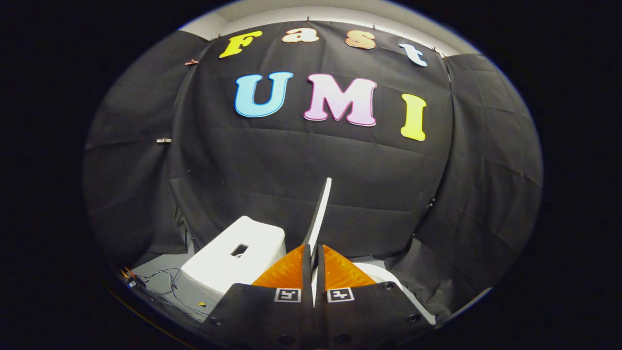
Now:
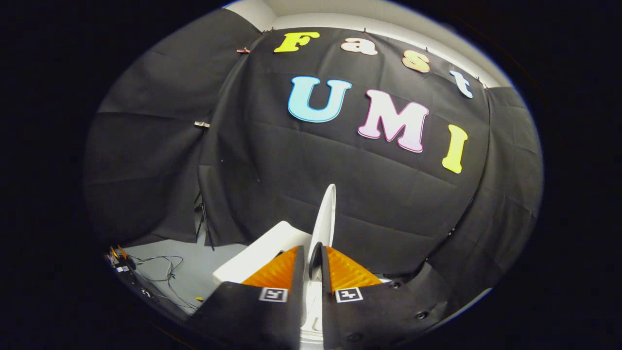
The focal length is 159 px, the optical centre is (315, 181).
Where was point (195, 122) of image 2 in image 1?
[157, 140]
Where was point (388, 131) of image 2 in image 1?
[335, 110]
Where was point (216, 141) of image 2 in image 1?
[179, 153]
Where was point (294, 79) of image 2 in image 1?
[238, 80]
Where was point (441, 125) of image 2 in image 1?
[394, 95]
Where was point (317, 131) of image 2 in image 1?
[265, 125]
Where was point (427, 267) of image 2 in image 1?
[417, 243]
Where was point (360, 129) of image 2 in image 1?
[306, 114]
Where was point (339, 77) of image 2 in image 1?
[280, 69]
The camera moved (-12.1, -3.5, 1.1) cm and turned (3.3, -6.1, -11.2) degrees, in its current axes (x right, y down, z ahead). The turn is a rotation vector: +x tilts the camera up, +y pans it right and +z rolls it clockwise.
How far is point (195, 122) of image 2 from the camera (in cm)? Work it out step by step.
Match in image 1: (157, 140)
Lens distortion: too large to triangulate
Depth ≈ 68.9 cm
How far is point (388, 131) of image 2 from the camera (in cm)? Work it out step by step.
Match in image 1: (335, 110)
Lens distortion: too large to triangulate
Depth ≈ 71.2 cm
